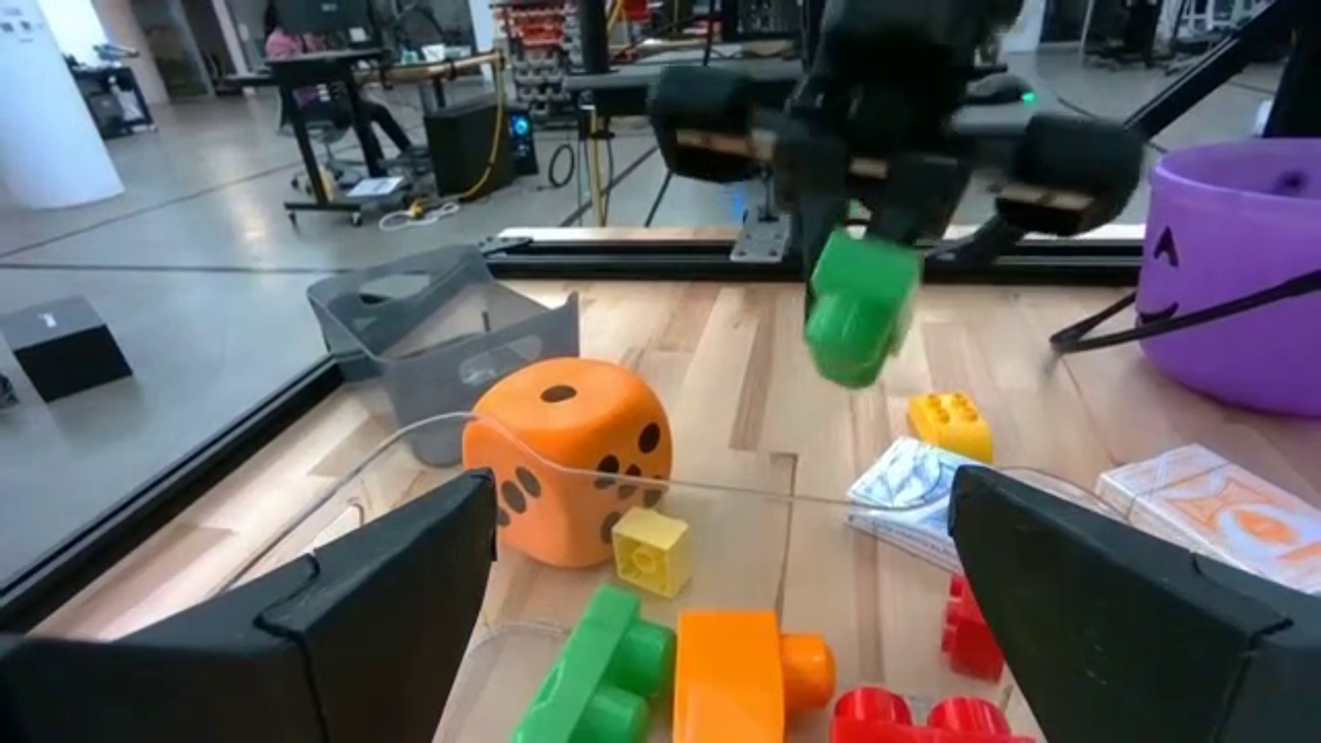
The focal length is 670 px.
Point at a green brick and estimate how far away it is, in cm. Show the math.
Position in the image: (857, 312)
Edges: (813, 299), (909, 325)
Apparent size = sqrt((909 - 813)^2 + (325 - 299)^2) = 99 px
Real size ≈ 3.5 cm
Distance = focal length * real size / apparent size = 670 * 3.5 / 99 = 23.7 cm
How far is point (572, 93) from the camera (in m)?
1.169
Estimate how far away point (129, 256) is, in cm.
379.9
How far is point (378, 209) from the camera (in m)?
4.148
